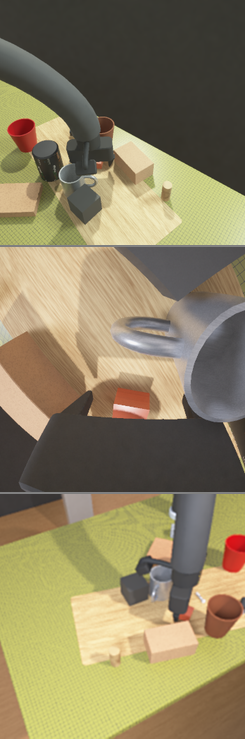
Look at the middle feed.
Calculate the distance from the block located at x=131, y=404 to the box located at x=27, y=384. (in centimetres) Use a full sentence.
The direct distance between the block located at x=131, y=404 and the box located at x=27, y=384 works out to 10.1 cm.
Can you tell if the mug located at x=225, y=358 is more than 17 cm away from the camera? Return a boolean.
False
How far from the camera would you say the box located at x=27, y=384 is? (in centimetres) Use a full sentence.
In this image, the depth of the box located at x=27, y=384 is roughly 11.8 cm.
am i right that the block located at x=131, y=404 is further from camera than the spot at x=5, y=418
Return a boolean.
False
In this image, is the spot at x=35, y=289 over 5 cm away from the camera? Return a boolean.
True
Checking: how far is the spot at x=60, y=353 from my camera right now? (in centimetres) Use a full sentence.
Relative to the camera, the spot at x=60, y=353 sits at a depth of 14.9 cm.
